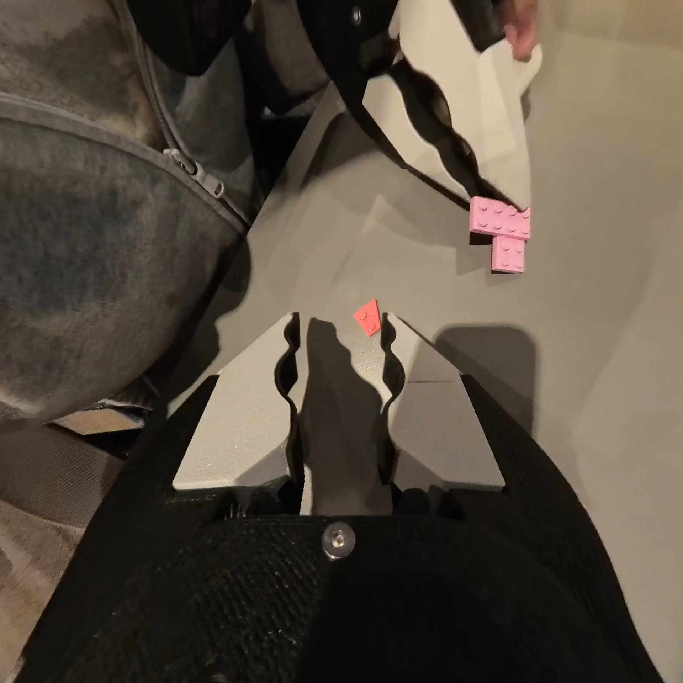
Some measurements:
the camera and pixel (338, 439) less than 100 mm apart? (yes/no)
No
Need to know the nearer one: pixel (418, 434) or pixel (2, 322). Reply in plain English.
Pixel (418, 434) is nearer the lens.
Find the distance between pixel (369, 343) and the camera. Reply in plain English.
Pixel (369, 343) sits about 160 mm away.
